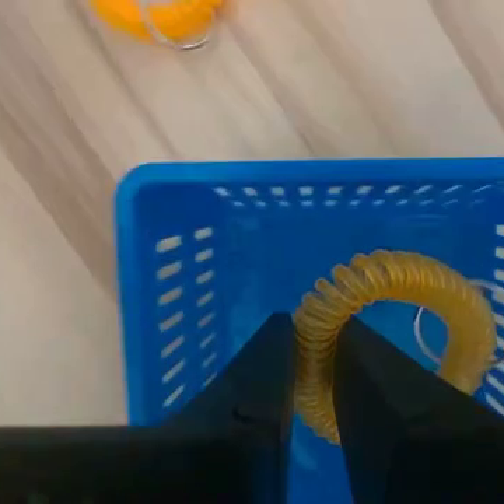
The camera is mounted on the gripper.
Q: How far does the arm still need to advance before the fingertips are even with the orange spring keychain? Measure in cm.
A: about 6.0 cm
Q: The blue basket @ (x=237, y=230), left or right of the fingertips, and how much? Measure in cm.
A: left 2.1 cm
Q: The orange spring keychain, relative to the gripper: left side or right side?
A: left
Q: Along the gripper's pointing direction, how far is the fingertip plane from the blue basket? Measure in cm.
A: about 5.0 cm
